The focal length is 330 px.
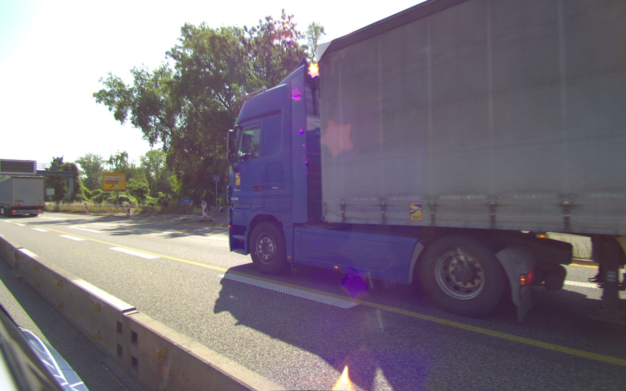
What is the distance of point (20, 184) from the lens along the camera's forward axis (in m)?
30.8

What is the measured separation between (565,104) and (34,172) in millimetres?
60404

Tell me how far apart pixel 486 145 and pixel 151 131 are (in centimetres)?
3905

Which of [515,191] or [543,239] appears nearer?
[515,191]

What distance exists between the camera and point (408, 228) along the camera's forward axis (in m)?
5.29

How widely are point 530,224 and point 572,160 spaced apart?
734 millimetres

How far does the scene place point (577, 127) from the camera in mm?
3215

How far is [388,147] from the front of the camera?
455 cm

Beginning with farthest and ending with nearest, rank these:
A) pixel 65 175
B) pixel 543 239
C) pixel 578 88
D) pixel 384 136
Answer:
pixel 65 175 > pixel 384 136 > pixel 543 239 > pixel 578 88

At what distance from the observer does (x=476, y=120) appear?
12.6 feet

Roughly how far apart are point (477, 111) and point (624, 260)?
200 centimetres

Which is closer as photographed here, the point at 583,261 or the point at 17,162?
the point at 583,261

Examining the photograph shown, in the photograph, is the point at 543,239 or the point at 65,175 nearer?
the point at 543,239

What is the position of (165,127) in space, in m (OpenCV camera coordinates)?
(-16.76, -7.61, 38.32)

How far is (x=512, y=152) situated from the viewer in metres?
3.59

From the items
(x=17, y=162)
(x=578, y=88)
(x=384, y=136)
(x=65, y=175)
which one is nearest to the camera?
(x=578, y=88)

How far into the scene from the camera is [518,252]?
11.8 feet

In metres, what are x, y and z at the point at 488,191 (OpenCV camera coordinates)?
(2.08, -0.04, 3.75)

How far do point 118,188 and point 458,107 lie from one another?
39958mm

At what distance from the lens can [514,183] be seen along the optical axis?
3.61m

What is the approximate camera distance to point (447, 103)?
4.03m

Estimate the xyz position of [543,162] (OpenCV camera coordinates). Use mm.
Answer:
(2467, -328, 3408)

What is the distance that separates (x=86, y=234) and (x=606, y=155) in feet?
58.2
